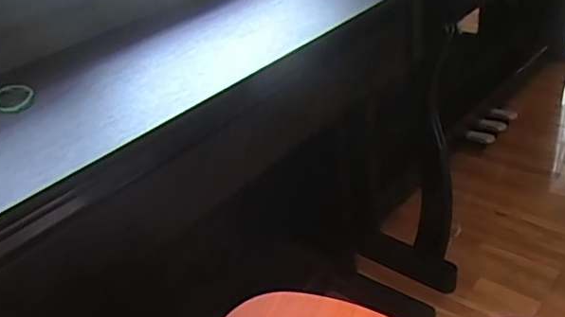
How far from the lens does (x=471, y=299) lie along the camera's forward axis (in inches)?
52.16

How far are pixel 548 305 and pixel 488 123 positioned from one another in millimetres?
859

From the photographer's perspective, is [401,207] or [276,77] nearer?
[276,77]

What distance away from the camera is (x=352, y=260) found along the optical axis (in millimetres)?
1461

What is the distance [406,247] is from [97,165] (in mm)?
1049

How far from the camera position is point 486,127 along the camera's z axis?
198.9 cm

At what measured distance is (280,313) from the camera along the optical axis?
1.575 feet

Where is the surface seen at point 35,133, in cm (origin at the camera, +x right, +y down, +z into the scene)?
(-23.8, -2.4, 54.7)

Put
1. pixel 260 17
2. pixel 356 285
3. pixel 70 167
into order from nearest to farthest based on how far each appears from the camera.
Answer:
pixel 70 167
pixel 260 17
pixel 356 285

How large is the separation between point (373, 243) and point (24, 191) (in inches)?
41.98

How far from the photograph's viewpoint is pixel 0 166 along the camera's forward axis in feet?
1.67

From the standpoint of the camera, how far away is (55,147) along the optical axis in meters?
0.53

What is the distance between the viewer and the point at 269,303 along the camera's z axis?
1.609 feet

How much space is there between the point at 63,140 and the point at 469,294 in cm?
110.6

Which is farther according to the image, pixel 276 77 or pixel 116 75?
pixel 276 77

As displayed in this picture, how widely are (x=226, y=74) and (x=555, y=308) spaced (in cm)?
106.8

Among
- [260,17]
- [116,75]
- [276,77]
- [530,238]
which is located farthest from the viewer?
[530,238]

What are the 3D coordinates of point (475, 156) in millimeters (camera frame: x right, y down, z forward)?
(653, -7, 1858)

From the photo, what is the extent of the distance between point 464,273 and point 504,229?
0.775ft

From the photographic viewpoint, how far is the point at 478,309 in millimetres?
1292

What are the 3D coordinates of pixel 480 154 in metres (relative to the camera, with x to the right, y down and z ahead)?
(0.676, -0.013, 1.877)

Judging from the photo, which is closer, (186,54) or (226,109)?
(186,54)

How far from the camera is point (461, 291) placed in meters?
1.36
